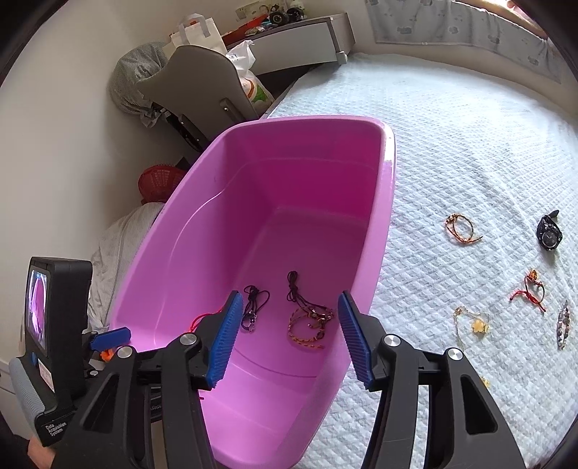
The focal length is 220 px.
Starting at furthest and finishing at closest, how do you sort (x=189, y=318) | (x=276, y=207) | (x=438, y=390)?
(x=276, y=207) → (x=189, y=318) → (x=438, y=390)

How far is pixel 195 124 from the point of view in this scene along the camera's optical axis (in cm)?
81.3

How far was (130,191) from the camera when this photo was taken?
96.0cm

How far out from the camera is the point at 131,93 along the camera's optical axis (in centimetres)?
66.6

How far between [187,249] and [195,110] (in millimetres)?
740

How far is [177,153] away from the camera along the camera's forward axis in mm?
1177

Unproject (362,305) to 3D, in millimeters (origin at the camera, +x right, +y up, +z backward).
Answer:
(44, -36, -129)

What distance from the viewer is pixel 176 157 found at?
118.1 cm

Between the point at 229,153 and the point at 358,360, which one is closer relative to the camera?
the point at 358,360

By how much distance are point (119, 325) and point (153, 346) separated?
5.7 cm

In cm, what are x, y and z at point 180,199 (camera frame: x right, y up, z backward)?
(-14.4, 6.1, -26.2)

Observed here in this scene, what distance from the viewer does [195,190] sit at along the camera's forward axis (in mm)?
281

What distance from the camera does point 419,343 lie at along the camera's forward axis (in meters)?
0.24

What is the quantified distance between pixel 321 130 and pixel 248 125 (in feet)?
0.35

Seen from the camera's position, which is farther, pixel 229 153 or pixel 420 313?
pixel 229 153

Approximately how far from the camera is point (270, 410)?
0.847 ft

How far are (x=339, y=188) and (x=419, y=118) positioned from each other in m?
0.39

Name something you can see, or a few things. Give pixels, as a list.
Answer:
- watch (549, 235)
- bed (470, 144)
